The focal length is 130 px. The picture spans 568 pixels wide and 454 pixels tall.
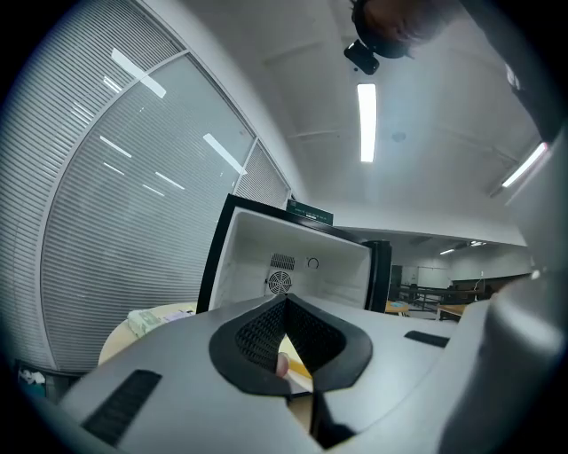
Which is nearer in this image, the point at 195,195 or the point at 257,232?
the point at 257,232

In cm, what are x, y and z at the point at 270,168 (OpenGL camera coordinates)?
(-17.8, 80.0, -170.2)

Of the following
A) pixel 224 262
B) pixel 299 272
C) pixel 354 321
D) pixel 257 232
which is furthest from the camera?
pixel 299 272

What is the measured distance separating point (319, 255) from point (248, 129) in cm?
149.5

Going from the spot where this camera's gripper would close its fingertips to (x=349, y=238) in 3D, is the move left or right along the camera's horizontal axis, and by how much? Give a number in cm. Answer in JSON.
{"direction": "right", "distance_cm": 16.1}

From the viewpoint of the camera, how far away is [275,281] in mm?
440

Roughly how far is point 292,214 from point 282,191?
185.7 centimetres

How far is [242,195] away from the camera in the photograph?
4.237ft

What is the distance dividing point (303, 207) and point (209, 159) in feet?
3.18

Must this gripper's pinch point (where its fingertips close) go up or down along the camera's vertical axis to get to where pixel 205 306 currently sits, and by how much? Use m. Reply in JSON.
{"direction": "down", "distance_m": 0.085}

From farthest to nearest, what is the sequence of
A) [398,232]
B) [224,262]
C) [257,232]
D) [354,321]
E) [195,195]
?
[398,232] → [195,195] → [257,232] → [224,262] → [354,321]

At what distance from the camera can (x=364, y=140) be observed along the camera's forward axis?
1476 mm

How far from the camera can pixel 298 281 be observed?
47.8 centimetres

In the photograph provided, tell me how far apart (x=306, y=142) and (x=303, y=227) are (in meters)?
2.52

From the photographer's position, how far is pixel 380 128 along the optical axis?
1.50 metres

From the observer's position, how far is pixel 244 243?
43.9cm

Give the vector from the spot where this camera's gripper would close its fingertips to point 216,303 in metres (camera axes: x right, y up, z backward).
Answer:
(-0.138, -0.092, -0.113)

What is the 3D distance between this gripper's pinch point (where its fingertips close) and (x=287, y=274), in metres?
0.37

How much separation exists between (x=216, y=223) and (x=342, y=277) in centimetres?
100.0

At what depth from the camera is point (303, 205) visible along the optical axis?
39.3cm

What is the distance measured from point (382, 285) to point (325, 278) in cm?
22.0

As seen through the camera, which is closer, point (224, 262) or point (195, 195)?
point (224, 262)

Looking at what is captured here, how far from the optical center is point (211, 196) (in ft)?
3.24

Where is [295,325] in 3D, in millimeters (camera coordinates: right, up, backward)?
(9, -73, -88)

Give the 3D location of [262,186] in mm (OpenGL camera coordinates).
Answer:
(-258, 511, -1579)

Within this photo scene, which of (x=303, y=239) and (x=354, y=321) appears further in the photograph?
(x=303, y=239)

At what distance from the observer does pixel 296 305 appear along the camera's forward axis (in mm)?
90
